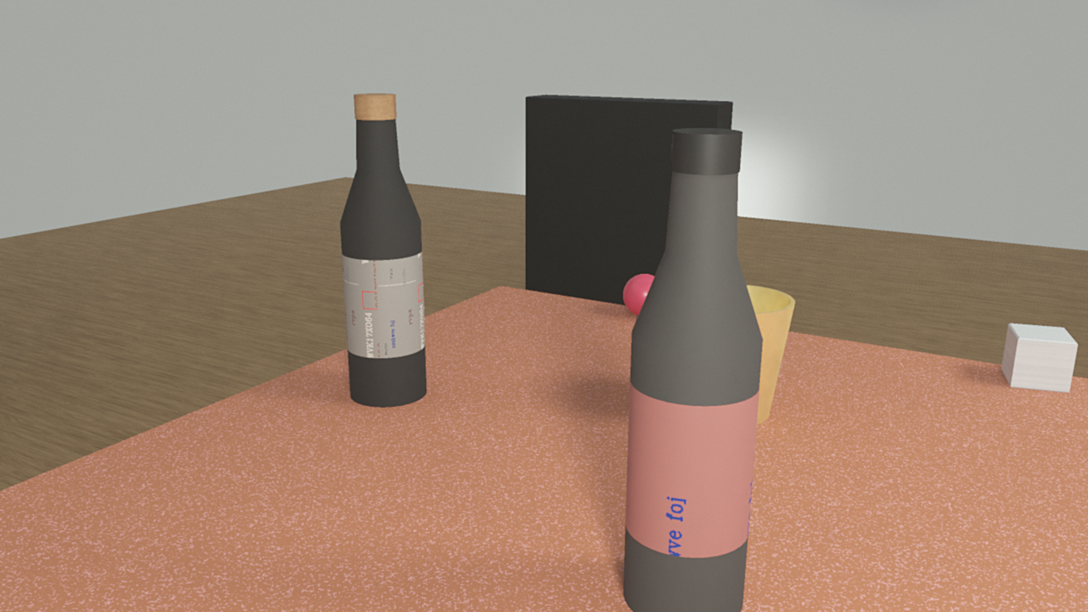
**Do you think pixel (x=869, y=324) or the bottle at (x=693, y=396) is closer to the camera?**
The bottle at (x=693, y=396)

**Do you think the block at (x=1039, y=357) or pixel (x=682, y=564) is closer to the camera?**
Pixel (x=682, y=564)

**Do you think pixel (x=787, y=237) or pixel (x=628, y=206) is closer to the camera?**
Pixel (x=628, y=206)

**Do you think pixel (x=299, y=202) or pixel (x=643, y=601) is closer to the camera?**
Pixel (x=643, y=601)

